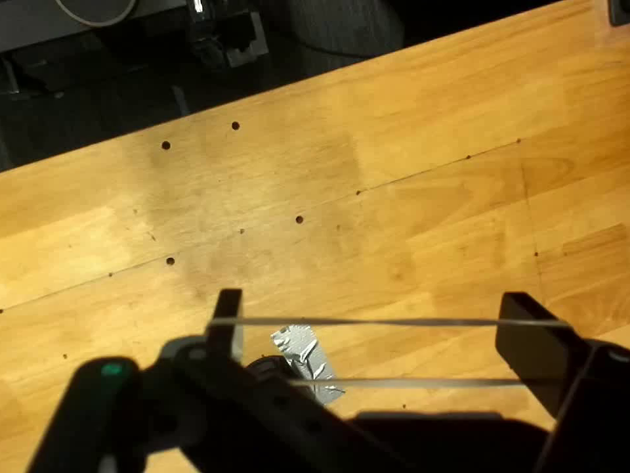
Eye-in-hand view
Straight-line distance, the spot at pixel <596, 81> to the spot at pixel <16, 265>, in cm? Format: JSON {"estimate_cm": 71.6}
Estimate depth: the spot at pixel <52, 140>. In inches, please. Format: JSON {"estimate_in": 48.5}
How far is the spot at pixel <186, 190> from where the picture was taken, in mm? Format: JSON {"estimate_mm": 535}
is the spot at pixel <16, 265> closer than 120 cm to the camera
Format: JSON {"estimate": true}
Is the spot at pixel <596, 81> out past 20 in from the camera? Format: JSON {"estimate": true}
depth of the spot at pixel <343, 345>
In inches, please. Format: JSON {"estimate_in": 24.7}
